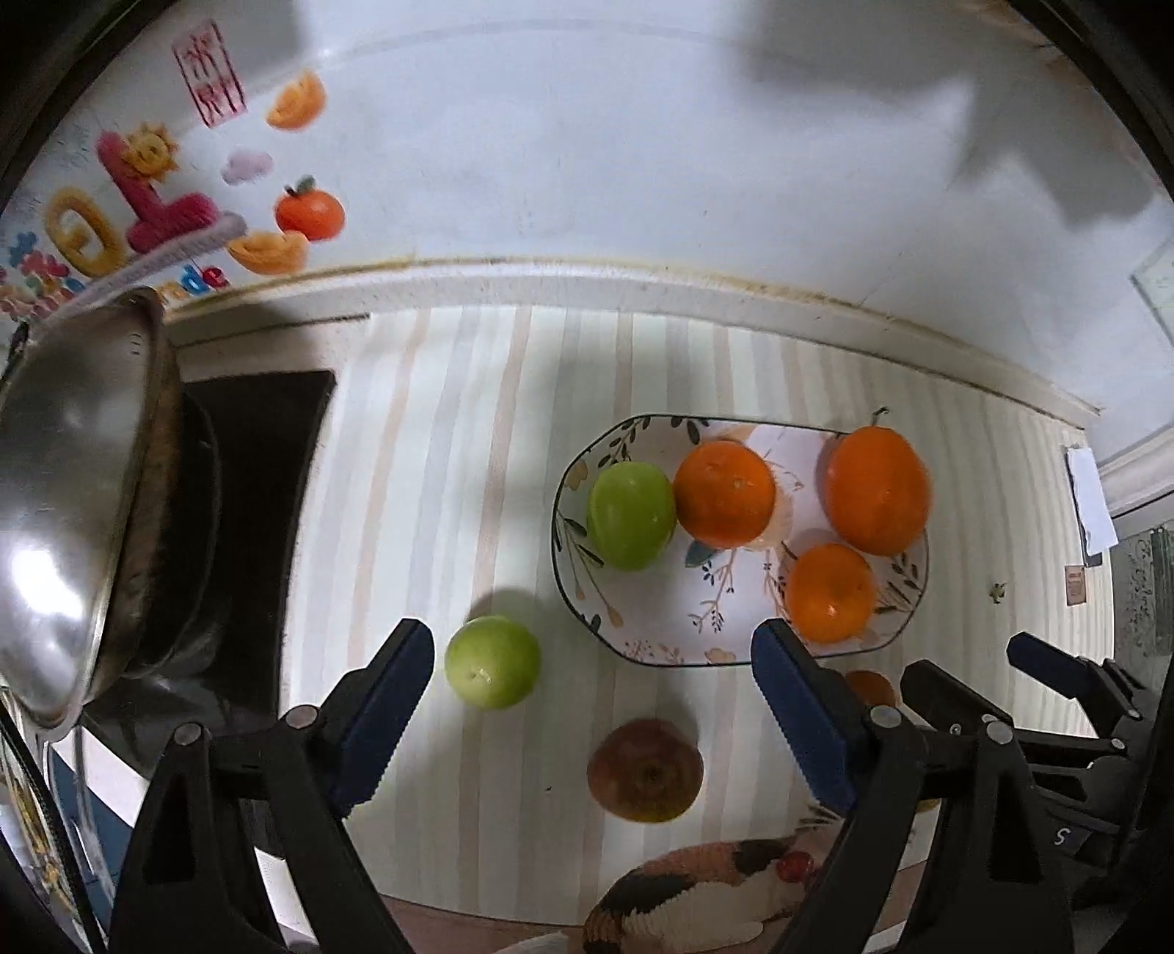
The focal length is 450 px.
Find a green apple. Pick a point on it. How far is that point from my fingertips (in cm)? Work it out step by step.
Where the fingertips would meet: pixel (589, 614), depth ≈ 13.1 cm
Green apple: pixel (632, 525), depth ≈ 24.1 cm
Forward = object depth - fingertip depth = 24.1 - 13.1 = 11.0 cm
Right of the fingertips ≈ 2.3 cm
Down from the fingertips ≈ -1.9 cm
Straight-line distance = √(forward² + right² + down²) = √(11.0² + 2.3² + (-1.9)²) = 11.4 cm
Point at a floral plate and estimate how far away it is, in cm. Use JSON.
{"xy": [661, 646], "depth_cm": 25.6}
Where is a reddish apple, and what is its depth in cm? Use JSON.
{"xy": [646, 769], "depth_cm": 20.5}
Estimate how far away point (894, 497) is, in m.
0.232
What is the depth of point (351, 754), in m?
0.066
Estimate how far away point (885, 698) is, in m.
0.223
